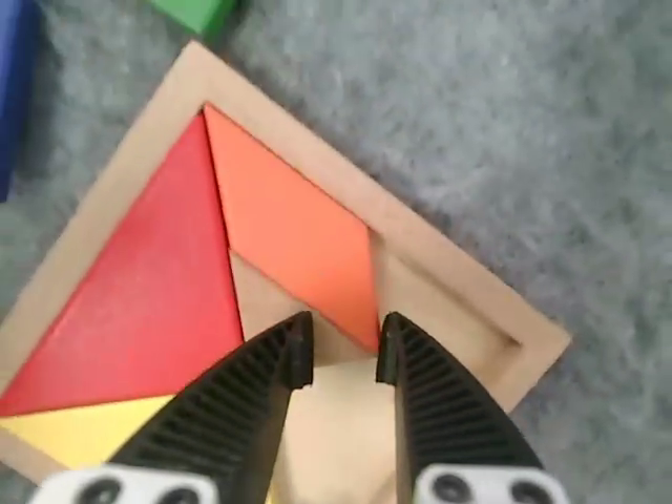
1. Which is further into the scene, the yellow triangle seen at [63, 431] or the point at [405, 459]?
yellow triangle seen at [63, 431]
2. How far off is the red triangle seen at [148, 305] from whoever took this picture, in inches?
5.0
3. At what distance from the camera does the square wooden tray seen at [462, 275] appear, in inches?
5.0
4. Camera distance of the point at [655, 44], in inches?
4.8
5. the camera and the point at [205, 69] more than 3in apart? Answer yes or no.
Yes.
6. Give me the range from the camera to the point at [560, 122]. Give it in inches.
4.9
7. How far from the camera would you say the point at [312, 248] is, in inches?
5.0
